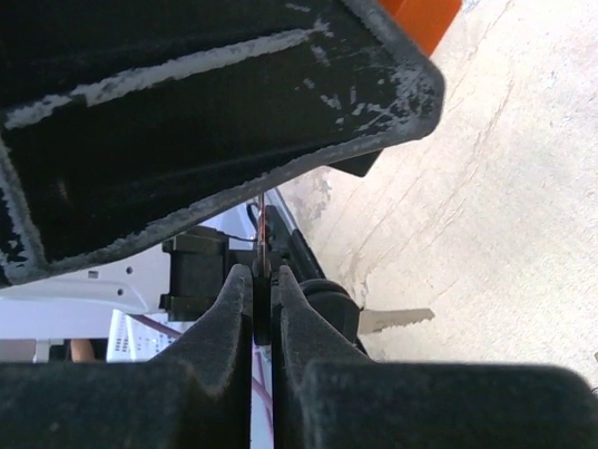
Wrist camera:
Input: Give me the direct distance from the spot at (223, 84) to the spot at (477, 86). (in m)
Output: Somewhere around 0.254 m.
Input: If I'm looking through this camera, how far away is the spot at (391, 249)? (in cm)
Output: The spot at (391, 249) sits about 35.9 cm away.
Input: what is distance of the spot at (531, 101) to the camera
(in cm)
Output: The depth is 25.7 cm.
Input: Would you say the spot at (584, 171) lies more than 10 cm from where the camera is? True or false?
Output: True
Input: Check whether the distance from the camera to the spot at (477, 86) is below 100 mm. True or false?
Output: False
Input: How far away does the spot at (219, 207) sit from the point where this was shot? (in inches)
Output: Its depth is about 3.1 in.
